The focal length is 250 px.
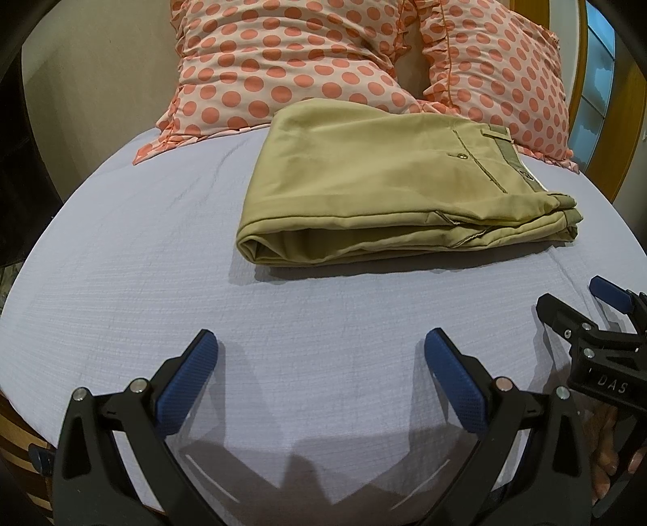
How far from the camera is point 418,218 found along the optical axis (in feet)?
0.397

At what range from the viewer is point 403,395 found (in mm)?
96

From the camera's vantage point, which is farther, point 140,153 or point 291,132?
point 140,153

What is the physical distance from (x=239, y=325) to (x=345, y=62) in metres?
0.403

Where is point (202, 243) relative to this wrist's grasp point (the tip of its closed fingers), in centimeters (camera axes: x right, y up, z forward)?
(-8.1, 4.9, 2.4)

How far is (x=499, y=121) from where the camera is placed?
0.985 feet

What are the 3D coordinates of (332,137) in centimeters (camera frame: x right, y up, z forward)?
(0.8, 10.6, 18.8)

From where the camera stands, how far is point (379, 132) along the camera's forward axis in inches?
8.14

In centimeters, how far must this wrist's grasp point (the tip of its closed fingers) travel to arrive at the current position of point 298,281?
2.9

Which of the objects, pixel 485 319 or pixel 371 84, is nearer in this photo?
pixel 485 319

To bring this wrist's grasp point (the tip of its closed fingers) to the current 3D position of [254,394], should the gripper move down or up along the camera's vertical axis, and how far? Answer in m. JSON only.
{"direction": "down", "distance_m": 0.022}

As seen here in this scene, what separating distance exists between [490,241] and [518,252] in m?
0.052

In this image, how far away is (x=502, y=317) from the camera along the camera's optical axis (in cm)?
11.8

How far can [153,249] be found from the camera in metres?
0.152

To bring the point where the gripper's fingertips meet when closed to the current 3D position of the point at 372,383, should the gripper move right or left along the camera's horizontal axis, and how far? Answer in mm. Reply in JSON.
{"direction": "right", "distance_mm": 22}

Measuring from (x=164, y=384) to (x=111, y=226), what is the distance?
0.663 feet

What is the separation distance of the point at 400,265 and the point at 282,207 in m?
0.077

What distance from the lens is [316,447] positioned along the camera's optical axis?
8.2cm

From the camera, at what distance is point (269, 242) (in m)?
0.118

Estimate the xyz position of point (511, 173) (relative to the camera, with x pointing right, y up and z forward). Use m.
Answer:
(0.197, 0.095, 0.191)

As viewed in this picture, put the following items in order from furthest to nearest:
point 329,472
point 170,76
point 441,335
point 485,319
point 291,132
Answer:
point 170,76
point 291,132
point 485,319
point 441,335
point 329,472

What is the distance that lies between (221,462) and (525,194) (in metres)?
0.259

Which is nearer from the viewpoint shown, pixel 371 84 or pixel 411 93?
pixel 371 84

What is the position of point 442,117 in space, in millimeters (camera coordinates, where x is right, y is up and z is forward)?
(146, 180, 240)

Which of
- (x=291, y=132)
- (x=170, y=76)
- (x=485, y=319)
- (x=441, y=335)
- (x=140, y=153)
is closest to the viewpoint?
(x=441, y=335)

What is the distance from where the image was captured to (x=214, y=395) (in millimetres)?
94

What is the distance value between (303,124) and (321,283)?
0.141 meters
